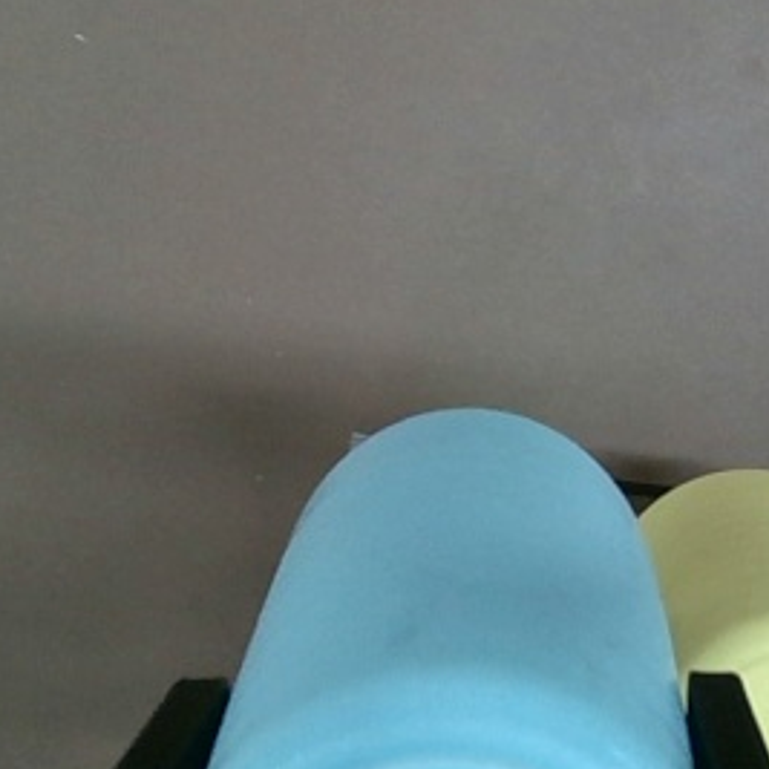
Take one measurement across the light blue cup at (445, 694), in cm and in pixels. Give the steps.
Actual size ≈ 5.5 cm
Edges: (231, 694), (678, 694)
Size in the image = 678 - 231 = 447 px
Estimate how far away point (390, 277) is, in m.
0.371
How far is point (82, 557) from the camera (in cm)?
36.9
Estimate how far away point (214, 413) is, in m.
0.370
